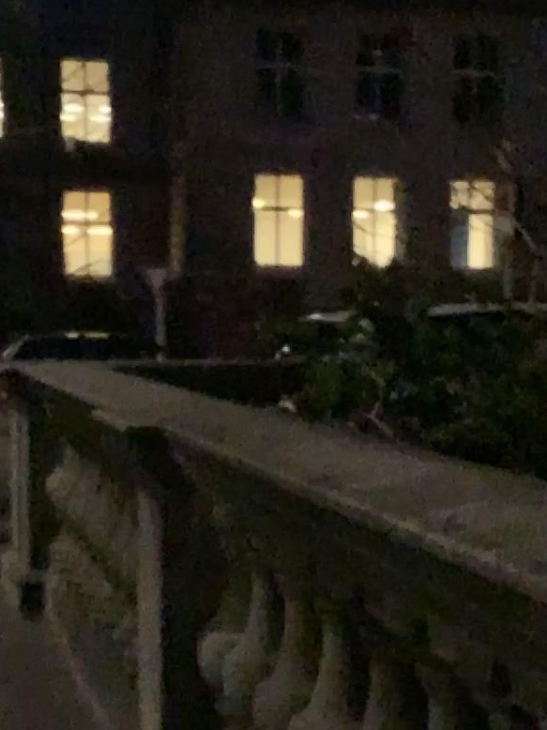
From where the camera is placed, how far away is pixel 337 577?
7.75 ft

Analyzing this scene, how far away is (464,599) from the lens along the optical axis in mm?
1765

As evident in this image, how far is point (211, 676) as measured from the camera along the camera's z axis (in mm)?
3273

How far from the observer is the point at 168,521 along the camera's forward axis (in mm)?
3482
